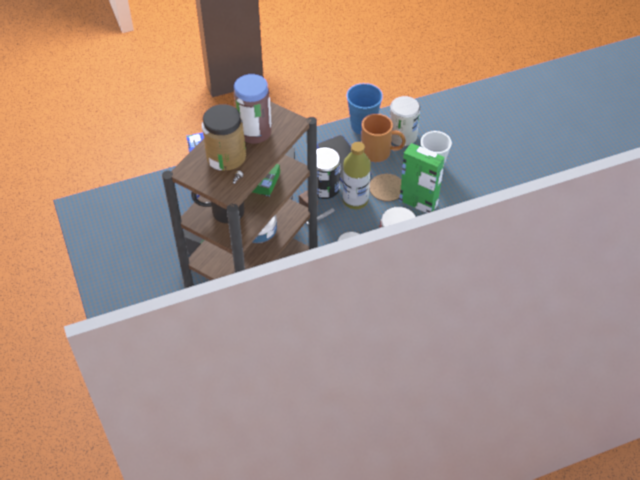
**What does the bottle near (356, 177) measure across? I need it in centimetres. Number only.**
6

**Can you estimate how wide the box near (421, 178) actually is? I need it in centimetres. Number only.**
9

